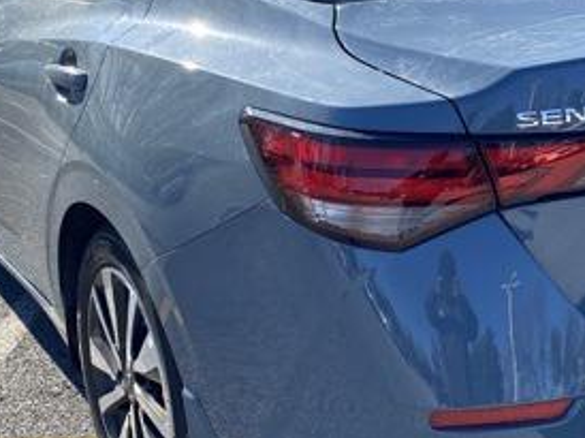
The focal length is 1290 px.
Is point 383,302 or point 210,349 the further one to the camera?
point 210,349

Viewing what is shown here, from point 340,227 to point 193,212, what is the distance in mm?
425

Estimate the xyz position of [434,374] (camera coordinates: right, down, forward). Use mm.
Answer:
(231, 255, 2098)

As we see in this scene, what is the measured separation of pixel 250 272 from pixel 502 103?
574 mm

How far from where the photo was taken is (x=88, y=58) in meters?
2.97

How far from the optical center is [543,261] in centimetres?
211

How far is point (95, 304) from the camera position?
311cm

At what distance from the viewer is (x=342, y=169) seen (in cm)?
213

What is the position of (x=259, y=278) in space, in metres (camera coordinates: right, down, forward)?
(-0.06, 0.11, 2.33)

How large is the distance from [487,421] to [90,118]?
4.07ft

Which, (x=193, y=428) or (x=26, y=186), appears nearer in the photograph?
(x=193, y=428)

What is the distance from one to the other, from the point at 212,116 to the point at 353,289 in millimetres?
497

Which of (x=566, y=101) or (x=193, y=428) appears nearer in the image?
(x=566, y=101)

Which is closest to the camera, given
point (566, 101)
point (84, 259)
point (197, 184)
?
point (566, 101)

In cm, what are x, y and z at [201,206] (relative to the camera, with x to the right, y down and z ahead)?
(-17, -2, 245)

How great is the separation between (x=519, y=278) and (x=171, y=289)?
78 cm

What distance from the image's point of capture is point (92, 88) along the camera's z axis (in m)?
2.92

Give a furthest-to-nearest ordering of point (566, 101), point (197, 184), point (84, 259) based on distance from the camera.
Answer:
point (84, 259) > point (197, 184) > point (566, 101)

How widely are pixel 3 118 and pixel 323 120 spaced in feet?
5.31

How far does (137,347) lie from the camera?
2950 millimetres

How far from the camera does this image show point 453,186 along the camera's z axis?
208cm

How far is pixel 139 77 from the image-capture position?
2720 millimetres

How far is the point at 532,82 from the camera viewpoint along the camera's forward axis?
208 cm
